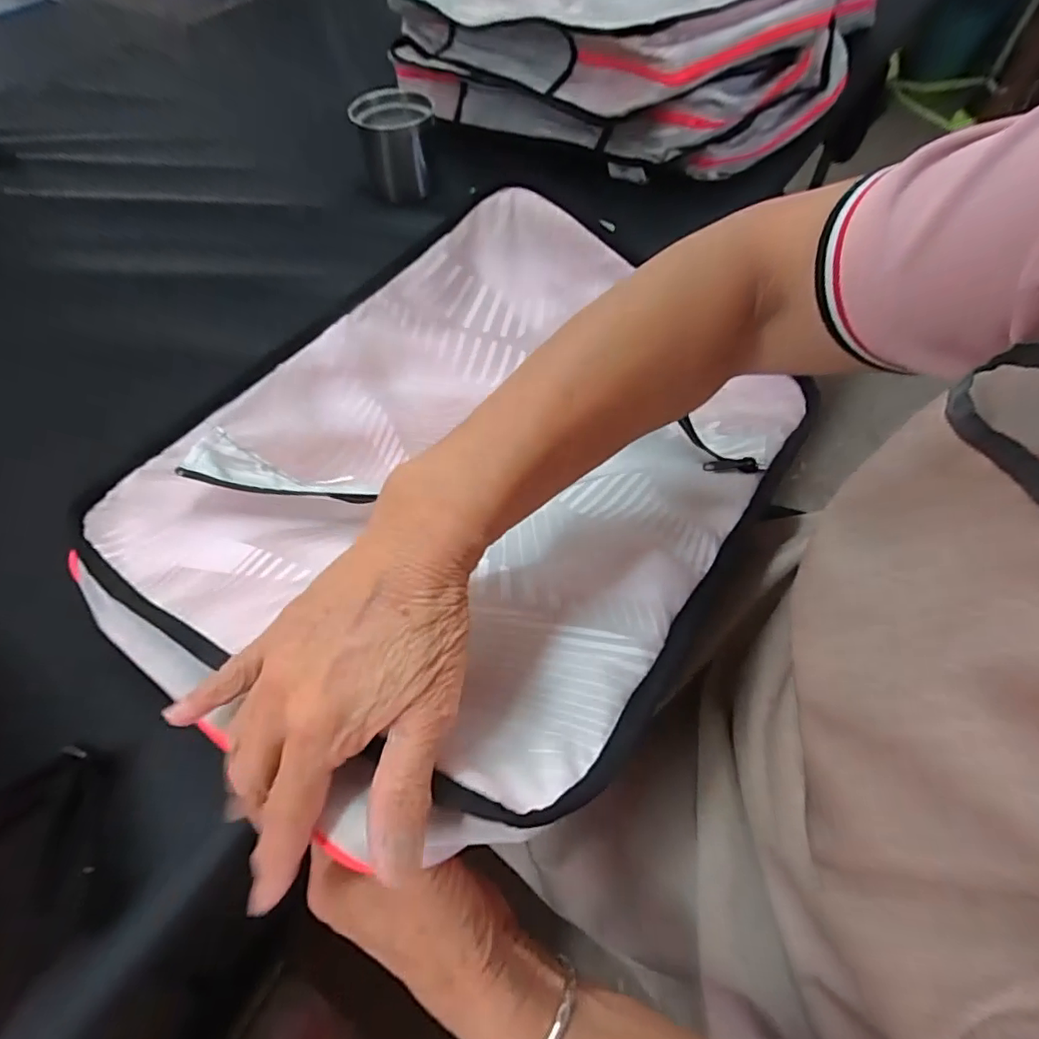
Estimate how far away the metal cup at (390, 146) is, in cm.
73.1
